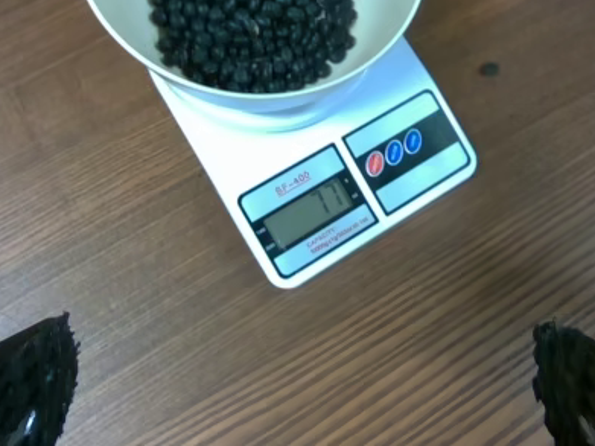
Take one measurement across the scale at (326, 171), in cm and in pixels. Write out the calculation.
Physical size ~ 15.0 cm
Edges: (215, 186), (422, 66)
Size in the image = sqrt((422 - 215)**2 + (186 - 66)**2) = 239 px
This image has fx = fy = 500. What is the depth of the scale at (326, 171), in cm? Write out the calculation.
Distance from the camera = focal length * physical size / size in the image = 500 * 15.0 / 239 = 31.4 cm
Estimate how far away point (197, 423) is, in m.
0.278
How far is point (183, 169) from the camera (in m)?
0.307
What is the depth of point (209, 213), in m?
0.303
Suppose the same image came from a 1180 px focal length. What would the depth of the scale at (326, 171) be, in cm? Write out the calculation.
Distance from the camera = focal length * physical size / size in the image = 1180 * 15.0 / 239 = 74.1 cm
